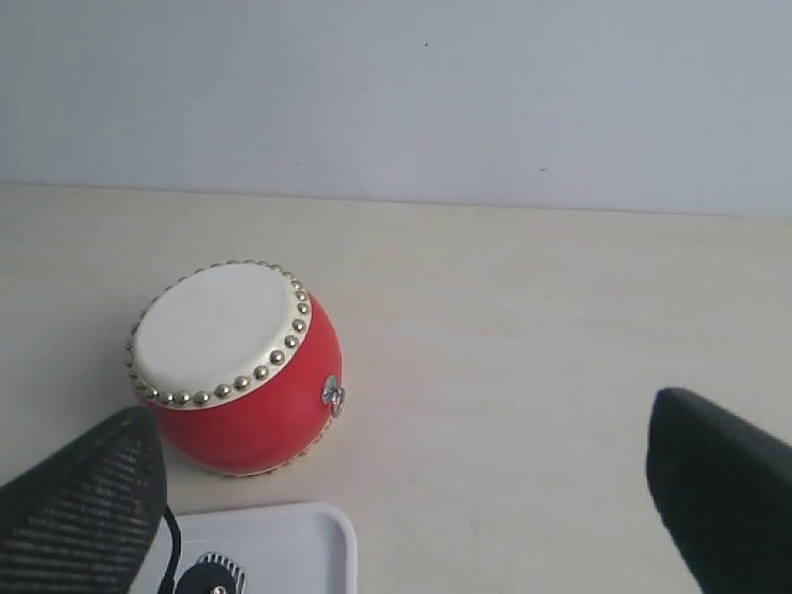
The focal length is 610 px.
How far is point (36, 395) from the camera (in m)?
0.53
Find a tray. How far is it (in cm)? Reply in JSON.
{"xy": [298, 547], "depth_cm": 39.1}
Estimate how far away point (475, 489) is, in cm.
40.1
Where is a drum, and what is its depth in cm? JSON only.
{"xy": [235, 358], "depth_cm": 37.4}
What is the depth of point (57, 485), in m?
0.09
